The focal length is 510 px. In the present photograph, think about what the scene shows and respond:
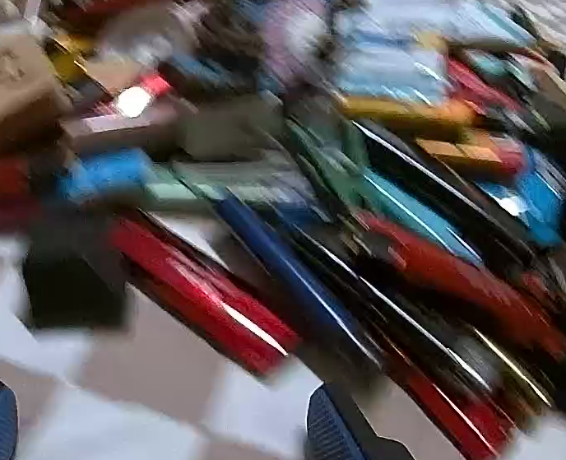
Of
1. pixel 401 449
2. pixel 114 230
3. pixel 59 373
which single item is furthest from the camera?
pixel 114 230

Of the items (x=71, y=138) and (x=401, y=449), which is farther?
(x=71, y=138)

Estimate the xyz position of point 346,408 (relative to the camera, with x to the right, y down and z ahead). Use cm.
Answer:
(1.5, 3.9, 10.7)

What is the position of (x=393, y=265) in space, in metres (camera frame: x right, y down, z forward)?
(0.033, 0.010, 0.147)

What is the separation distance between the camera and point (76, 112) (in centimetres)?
18.9

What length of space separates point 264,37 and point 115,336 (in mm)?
138

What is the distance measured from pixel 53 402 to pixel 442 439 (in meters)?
0.11

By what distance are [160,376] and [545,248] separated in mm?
142

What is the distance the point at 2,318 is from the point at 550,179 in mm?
232

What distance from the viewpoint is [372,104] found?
0.691 feet

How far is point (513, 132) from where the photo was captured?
0.721ft

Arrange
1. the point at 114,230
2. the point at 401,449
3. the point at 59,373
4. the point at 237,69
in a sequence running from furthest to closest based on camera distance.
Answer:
the point at 237,69, the point at 114,230, the point at 59,373, the point at 401,449

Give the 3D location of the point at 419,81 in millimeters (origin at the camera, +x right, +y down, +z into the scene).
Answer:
(63, -65, 216)

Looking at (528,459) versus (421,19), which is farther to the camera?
(421,19)

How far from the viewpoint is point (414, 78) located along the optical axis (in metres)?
0.22

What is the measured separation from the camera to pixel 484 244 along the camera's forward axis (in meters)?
0.17

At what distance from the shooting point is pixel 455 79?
0.26 m

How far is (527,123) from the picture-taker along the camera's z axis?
22.5 cm

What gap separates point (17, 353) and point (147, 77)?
13.7 cm

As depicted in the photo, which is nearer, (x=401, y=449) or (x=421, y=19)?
(x=401, y=449)

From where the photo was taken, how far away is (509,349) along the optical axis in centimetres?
14.8

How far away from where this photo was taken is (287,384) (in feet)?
0.45

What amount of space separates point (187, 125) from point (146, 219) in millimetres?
44
